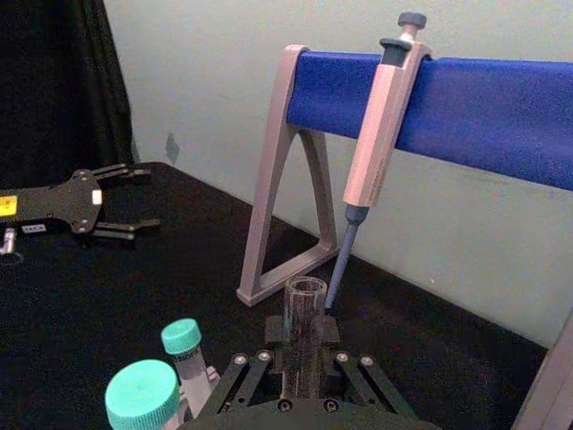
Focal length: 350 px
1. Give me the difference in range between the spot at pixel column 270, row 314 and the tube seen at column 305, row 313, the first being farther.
That's about 25.7 cm.
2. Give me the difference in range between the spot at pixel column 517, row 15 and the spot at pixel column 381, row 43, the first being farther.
That's about 5.9 cm.
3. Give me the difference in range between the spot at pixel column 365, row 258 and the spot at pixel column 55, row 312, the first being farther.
That's about 9.8 cm.
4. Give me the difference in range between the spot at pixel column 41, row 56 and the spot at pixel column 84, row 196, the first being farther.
That's about 43.6 cm.
